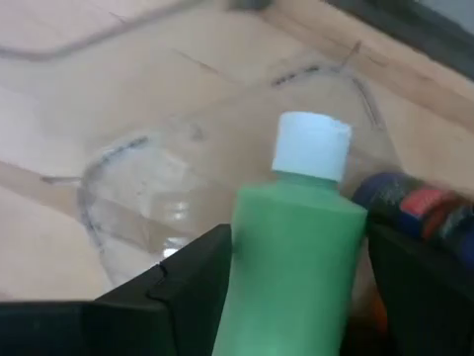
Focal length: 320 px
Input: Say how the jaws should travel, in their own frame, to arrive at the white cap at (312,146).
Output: Right: 0.1 inches, then up: 1.1 inches, then forward: 0.7 inches
